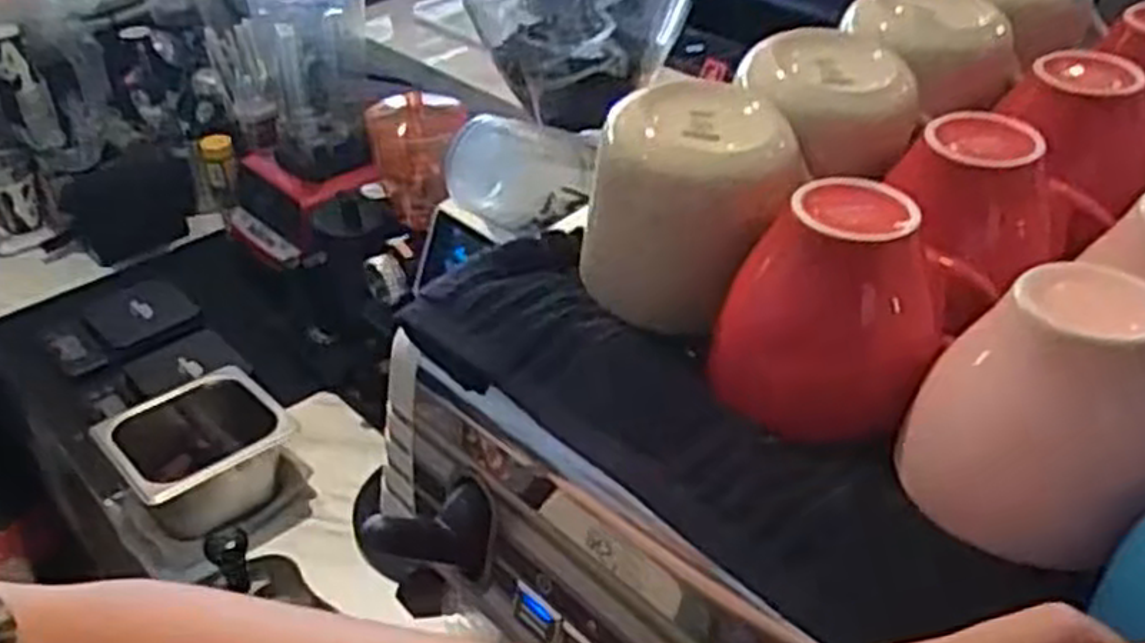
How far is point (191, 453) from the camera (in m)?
1.036
